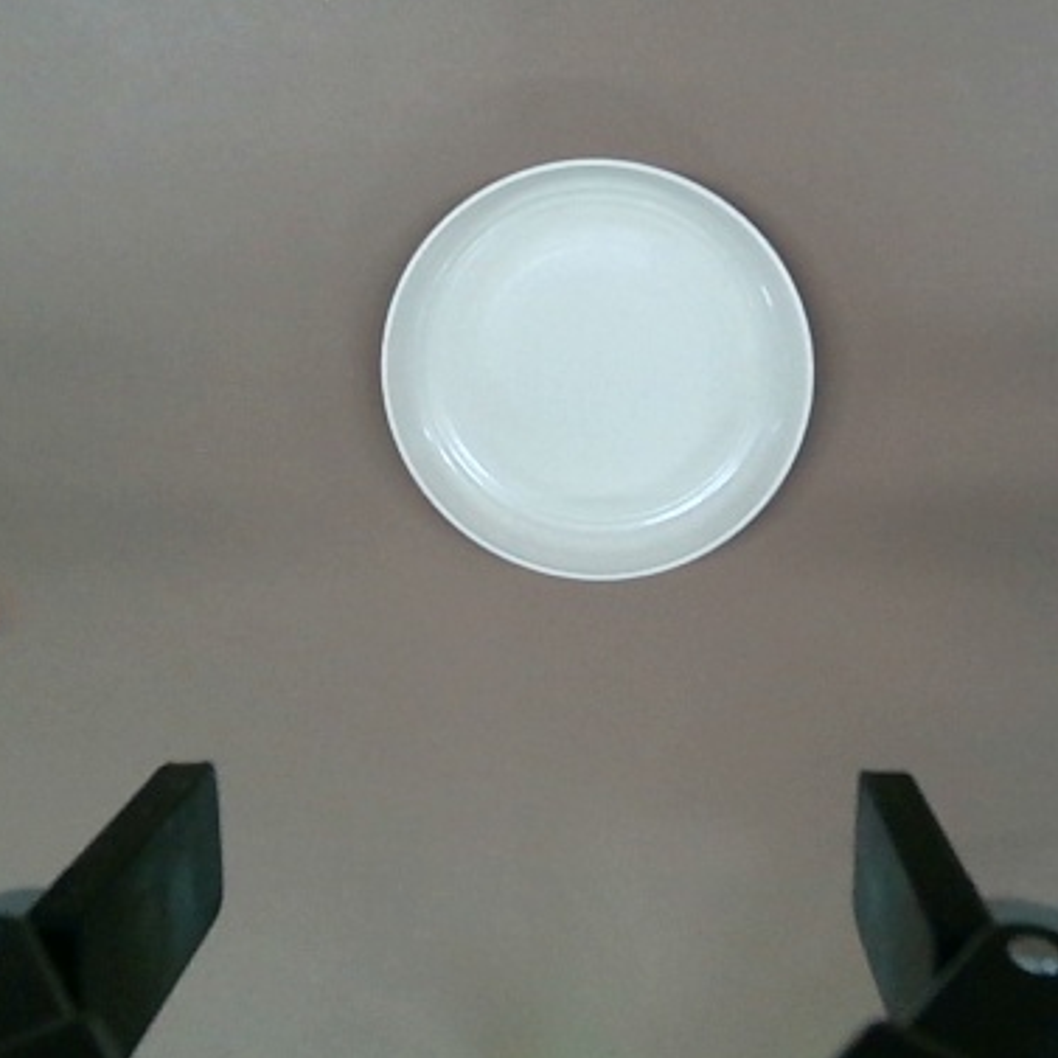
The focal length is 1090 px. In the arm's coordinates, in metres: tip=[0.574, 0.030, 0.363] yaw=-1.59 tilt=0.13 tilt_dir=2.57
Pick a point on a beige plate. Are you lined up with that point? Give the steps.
Beige plate: pixel (593, 369)
Going straight down, the gripper lands at: (641, 351)
Offset right in the picture ≈ -0.023 m
Offset up in the picture ≈ -0.008 m
Picture right, in the arm's axes = (cos(yaw), sin(yaw)) = (cos(-1.59), sin(-1.59)) = (-0.019, -1.000)
Picture up, in the arm's axes = (-sin(yaw), cos(yaw)) = (1.000, -0.019)
Move = offset right × picture right + offset up × picture up = -0.023 × (-0.019, -1.000) + (-0.008) × (1.000, -0.019) = (-0.008, 0.023) m
New position = tip + move = (0.574, 0.030) + (-0.008, 0.023) = (0.566, 0.053) m
Distance to move = √((-0.008)² + 0.023²) = 0.024 m
Lined up (within 0.02 m)? 0.024 ≥ 0.02, so no
